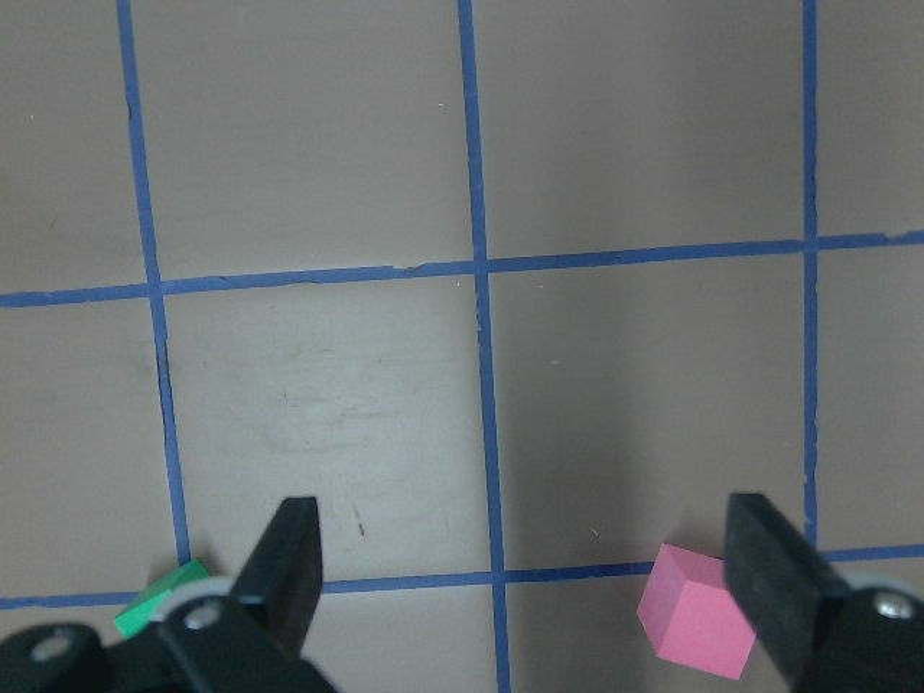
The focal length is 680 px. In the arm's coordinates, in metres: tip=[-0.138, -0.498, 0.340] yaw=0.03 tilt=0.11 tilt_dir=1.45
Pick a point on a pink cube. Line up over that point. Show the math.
Pink cube: pixel (698, 628)
Where the gripper would land: (492, 354)
Gap right in the image: about 0.136 m
Gap up in the image: about -0.181 m
Image right, in the arm's axes = (cos(yaw), sin(yaw)) = (cos(0.03), sin(0.03)) = (1.000, 0.030)
Image up, in the arm's axes = (-sin(yaw), cos(yaw)) = (-0.030, 1.000)
Move = gap right * image right + gap up * image up = 0.136 * (1.000, 0.030) + (-0.181) * (-0.030, 1.000) = (0.141, -0.177) m
Goal = tip + move = (-0.138, -0.498) + (0.141, -0.177) = (0.003, -0.675) m
Length of the move = sqrt(0.141^2 + (-0.177)^2) = 0.226 m
Already lined up (within 0.02 m)? 0.226 >= 0.02, so no
